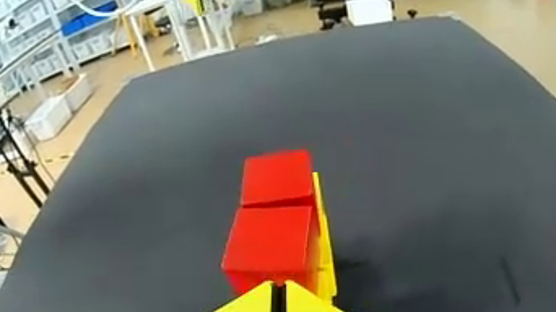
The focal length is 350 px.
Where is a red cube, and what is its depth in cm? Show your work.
Position in the image: (275, 179)
Edge pixels: (243, 178), (311, 178)
Apparent size = 311 - 243 = 68 px
Actual size ≈ 3.0 cm
Depth = focal length × actual size / apparent size = 350 × 3.0 / 68 = 15.4 cm
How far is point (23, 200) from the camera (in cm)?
178.9
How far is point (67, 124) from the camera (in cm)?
254.3
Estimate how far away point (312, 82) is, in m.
0.463
